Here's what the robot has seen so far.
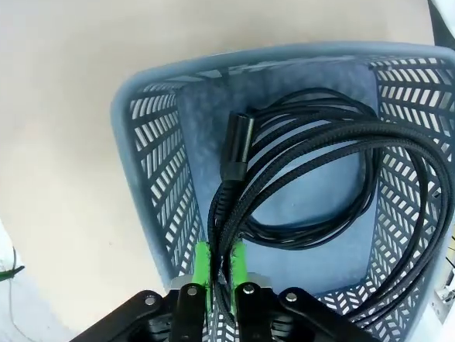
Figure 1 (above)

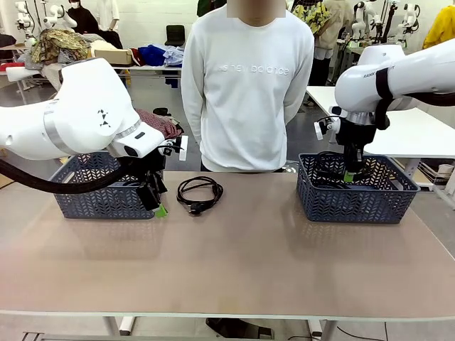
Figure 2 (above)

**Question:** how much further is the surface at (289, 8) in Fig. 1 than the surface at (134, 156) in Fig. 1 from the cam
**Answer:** The surface at (289, 8) in Fig. 1 is 8.0 cm farther back.

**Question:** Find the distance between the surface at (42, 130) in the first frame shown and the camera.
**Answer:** Maybe 26.7 cm.

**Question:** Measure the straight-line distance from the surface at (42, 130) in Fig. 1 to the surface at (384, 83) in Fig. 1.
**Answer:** About 36.2 cm, straight-line.

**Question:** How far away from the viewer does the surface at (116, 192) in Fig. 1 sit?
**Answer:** Somewhere near 29.3 cm.

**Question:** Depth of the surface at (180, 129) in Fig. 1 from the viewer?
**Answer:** 25.5 cm.

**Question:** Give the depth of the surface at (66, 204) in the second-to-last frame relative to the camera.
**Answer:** Close to 29.9 cm.

